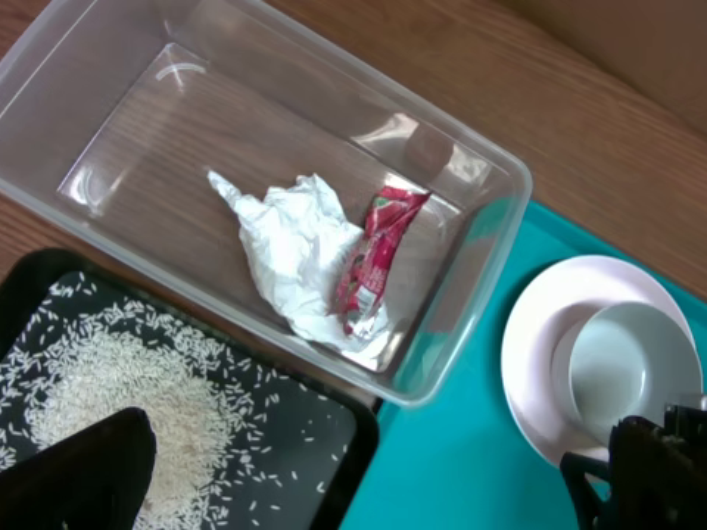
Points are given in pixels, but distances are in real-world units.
how far is it point <391, 72> to point <89, 312>
Answer: Approximately 31.6 centimetres.
how far is it point <305, 183> to point <127, 449>
Answer: Approximately 30.3 centimetres.
how far is it point <670, 251> to point <551, 437>
Answer: Approximately 22.1 centimetres.
camera to point <391, 72> distance pls
Answer: Roughly 43.1 centimetres from the viewpoint.
